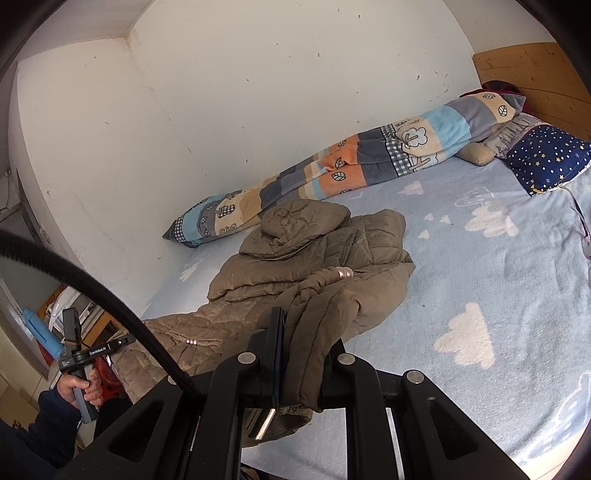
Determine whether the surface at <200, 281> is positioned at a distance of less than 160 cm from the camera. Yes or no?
yes
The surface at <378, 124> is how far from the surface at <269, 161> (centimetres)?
68.4
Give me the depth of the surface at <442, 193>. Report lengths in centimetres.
50.6
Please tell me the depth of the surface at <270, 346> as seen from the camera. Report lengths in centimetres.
8.9
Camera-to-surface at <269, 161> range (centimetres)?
131.9
